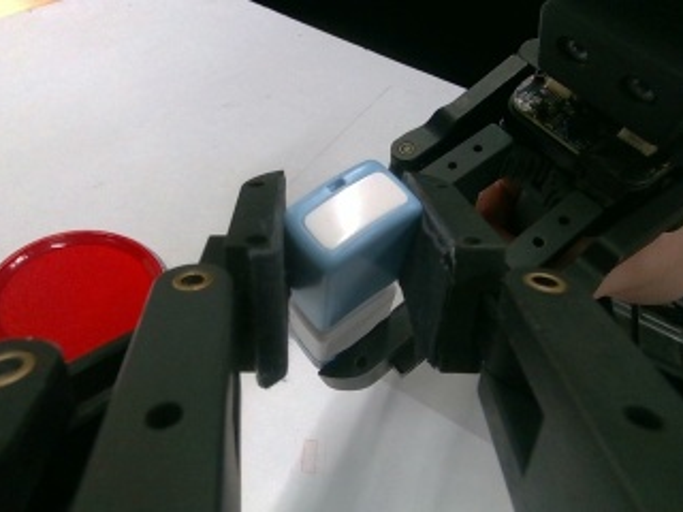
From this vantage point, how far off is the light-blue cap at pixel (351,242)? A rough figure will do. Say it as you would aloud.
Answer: Nine centimetres.
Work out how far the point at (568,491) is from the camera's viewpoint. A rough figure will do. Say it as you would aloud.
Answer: Six centimetres.
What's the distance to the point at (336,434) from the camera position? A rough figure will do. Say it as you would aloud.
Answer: Twenty centimetres.
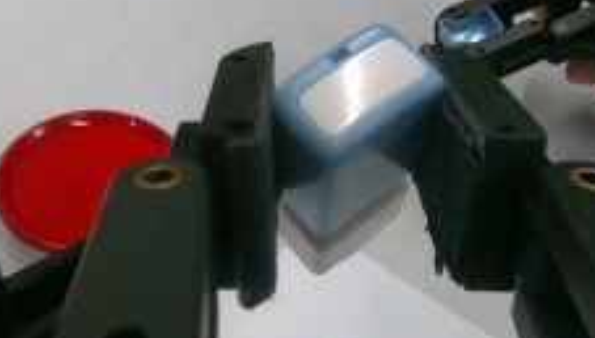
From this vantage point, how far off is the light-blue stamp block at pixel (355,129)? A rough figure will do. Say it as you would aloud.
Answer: Nine centimetres.
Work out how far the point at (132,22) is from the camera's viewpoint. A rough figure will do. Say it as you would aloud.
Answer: Thirty-three centimetres.
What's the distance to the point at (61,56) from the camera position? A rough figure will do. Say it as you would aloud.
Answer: Thirty centimetres.
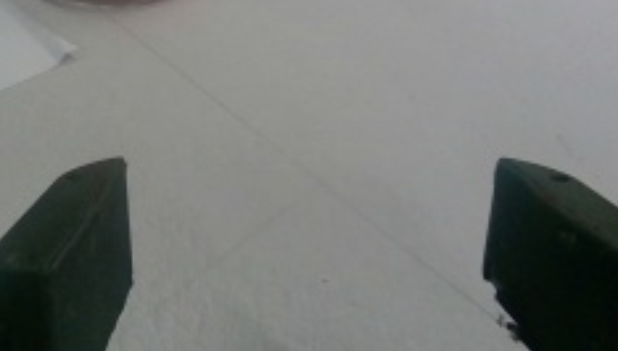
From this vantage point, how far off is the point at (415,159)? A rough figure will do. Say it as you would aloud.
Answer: Twenty centimetres.
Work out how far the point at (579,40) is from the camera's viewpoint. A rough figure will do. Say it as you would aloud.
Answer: Twenty-seven centimetres.
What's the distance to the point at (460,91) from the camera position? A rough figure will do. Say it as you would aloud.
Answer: Twenty-three centimetres.
